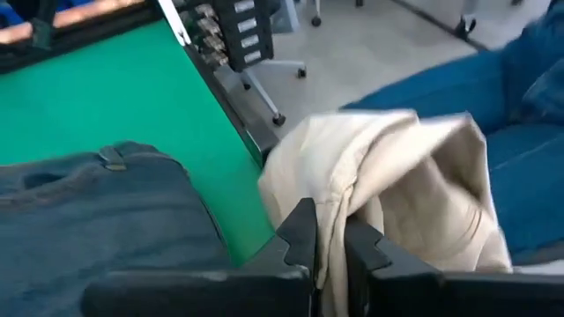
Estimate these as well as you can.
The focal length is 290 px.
**Question:** I want to know how far the tan trousers at (332, 211) is from the camera.
**Answer:** 0.083 metres.

**Question:** For this photo, is point (91, 120) or point (404, 301) closer to the camera?
**Answer:** Point (404, 301).

**Question:** camera to point (535, 39) distance pls
**Answer:** 0.487 metres.

**Question:** Estimate how far from the lens point (194, 234) is.
**Answer:** 0.216 metres.

**Question:** what depth is point (198, 149) at
**Answer:** 0.383 metres.

**Question:** Can you see whether point (115, 76) or point (291, 259) is farther from the camera?
**Answer:** Point (115, 76).

